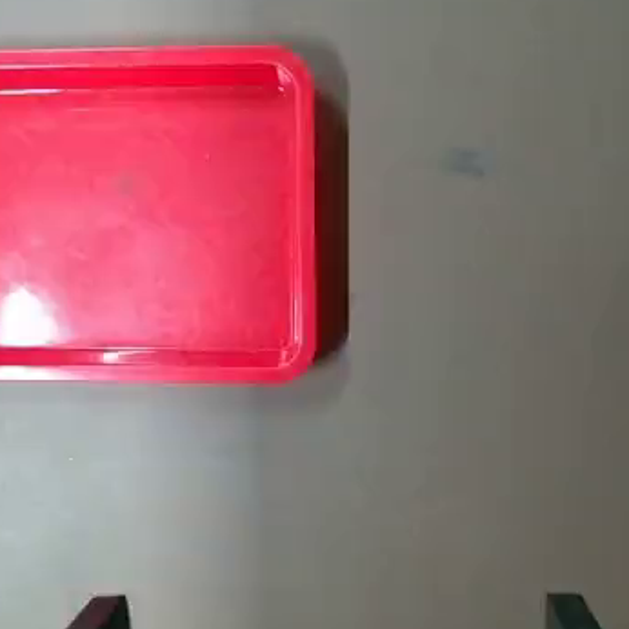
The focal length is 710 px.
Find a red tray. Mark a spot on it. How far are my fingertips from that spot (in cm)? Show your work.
Where the fingertips would meet: pixel (343, 600), depth ≈ 15.6 cm
Red tray: pixel (115, 197), depth ≈ 58.8 cm
Forward = object depth - fingertip depth = 58.8 - 15.6 = 43.2 cm
Right of the fingertips ≈ -21.5 cm
Down from the fingertips ≈ -18.6 cm
Distance = sqrt(forward^2 + right^2 + down^2) = sqrt(43.2^2 + (-21.5)^2 + (-18.6)^2) = 51.7 cm
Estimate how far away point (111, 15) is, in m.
0.568
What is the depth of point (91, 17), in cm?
56.9
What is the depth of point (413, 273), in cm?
58.3
